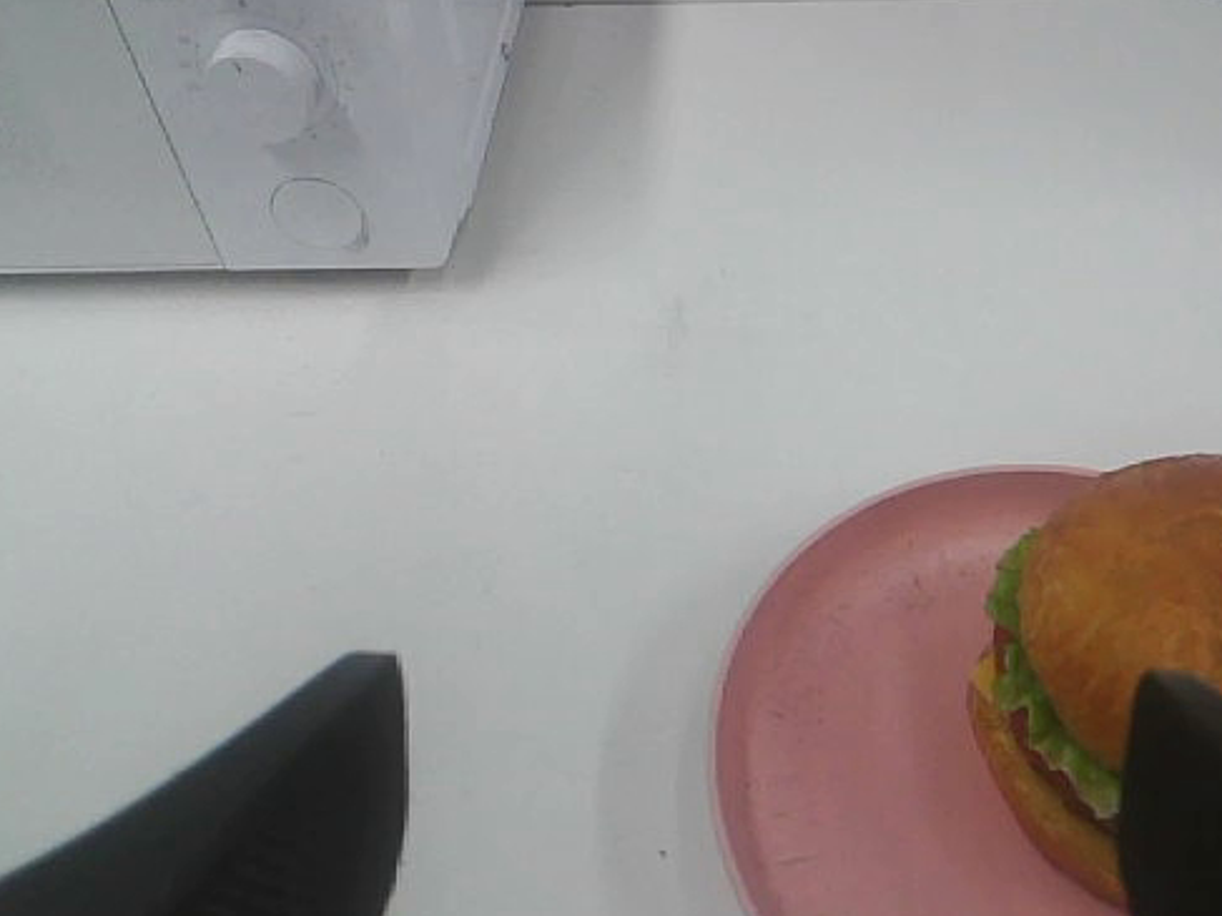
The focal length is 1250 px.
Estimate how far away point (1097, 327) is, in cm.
51.1
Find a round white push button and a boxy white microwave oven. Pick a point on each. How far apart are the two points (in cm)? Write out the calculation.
Round white push button: at (317, 212), depth ≈ 50.3 cm
Boxy white microwave oven: at (239, 66), depth ≈ 43.7 cm
Offset across the image ≈ 3.9 cm
Depth offset = 50.3 − 43.7 = 6.6 cm
Total distance = √(offset across the image² + depth offset²) = √(3.9² + 6.6²) = 7.7 cm
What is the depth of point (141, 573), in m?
0.440
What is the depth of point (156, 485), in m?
0.466
